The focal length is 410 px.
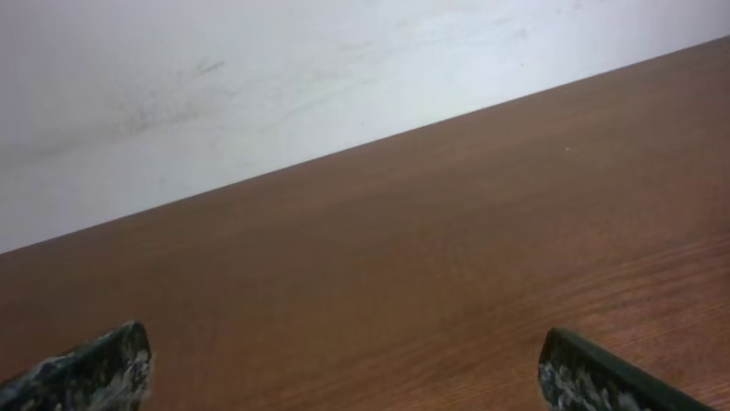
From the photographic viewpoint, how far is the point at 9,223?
1.868 ft

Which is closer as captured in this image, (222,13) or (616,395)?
(616,395)

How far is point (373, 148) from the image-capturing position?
0.617 meters

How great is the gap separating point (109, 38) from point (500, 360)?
0.561 metres

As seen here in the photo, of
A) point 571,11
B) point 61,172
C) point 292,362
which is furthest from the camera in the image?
point 571,11

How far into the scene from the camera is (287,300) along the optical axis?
371 mm

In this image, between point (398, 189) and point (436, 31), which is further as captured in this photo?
point (436, 31)

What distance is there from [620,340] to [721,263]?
111 mm

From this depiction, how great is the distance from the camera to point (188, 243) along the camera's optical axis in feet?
1.626

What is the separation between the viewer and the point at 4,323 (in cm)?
43.5

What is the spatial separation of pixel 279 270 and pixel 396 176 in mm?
201

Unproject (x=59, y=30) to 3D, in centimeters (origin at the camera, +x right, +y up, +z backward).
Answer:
(-37.2, 21.3, -47.7)

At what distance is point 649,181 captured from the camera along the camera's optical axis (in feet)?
1.336

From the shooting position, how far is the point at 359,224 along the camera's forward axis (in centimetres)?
45.0

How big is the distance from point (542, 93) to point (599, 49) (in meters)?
0.114

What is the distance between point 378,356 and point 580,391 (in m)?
0.231

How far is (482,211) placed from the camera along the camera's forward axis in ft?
1.391

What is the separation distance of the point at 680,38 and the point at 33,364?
985mm

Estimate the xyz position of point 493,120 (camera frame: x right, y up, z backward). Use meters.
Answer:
(0.191, 0.125, -0.607)

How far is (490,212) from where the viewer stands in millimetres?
419

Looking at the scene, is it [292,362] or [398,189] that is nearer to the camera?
[292,362]

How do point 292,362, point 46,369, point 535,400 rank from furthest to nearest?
1. point 292,362
2. point 535,400
3. point 46,369

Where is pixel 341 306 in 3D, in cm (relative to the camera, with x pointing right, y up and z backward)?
(-2.1, -8.7, -35.0)
